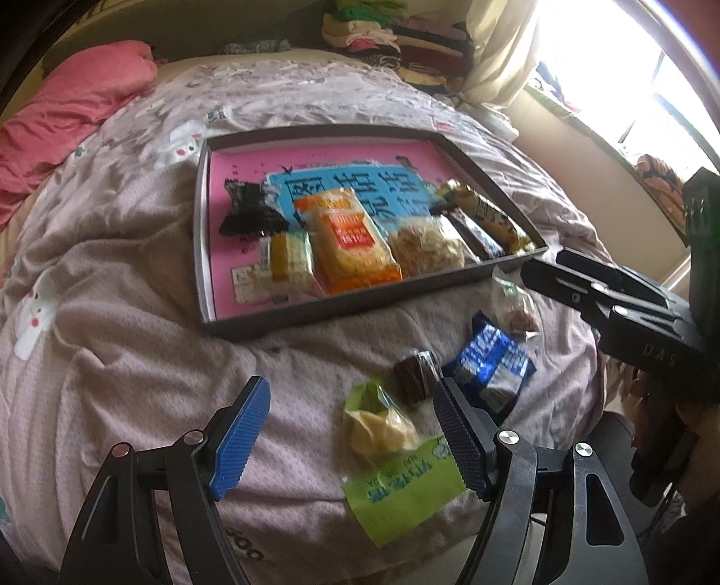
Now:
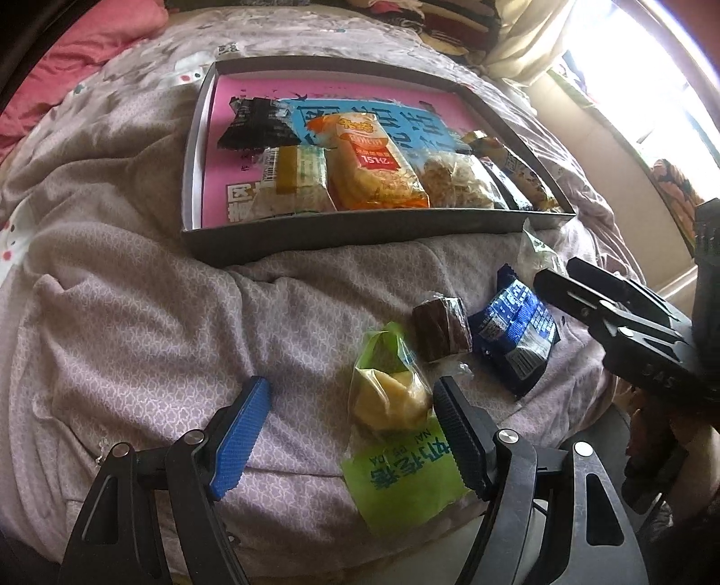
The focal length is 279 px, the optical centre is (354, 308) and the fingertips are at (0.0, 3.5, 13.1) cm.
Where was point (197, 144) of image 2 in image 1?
[201, 232]
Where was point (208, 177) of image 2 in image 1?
[214, 263]
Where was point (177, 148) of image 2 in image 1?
[184, 235]
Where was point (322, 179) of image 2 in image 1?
[308, 266]
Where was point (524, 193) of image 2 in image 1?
[495, 238]
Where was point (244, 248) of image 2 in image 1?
[251, 328]
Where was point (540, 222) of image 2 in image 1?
[511, 265]
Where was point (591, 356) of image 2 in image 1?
[573, 378]
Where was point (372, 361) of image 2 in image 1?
[361, 406]
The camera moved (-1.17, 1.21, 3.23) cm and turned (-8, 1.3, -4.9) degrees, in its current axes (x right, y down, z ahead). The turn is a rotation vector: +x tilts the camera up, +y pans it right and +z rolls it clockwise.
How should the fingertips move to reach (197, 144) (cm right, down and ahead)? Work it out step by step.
Match in image 1: (201, 232)
Lens distortion: too large to triangulate
Depth by eye: about 12.6 cm
Right of the camera: about -9.4 cm
Down from the camera: about -9.8 cm
From the fingertips = (right, down, depth) - fingertips = (-9.4, -9.8, 12.6) - (0.0, 3.5, 13.1) = (-9.4, -13.3, -0.5) cm
Between the fingers? no
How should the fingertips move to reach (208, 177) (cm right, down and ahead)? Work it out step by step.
Match in image 1: (214, 263)
Lens distortion: too large to triangulate
Depth by eye: about 13.7 cm
Right of the camera: about -8.7 cm
Down from the camera: about -7.8 cm
From the fingertips = (right, down, depth) - fingertips = (-8.7, -7.8, 13.7) - (0.0, 3.5, 13.1) = (-8.7, -11.3, 0.6) cm
Between the fingers? no
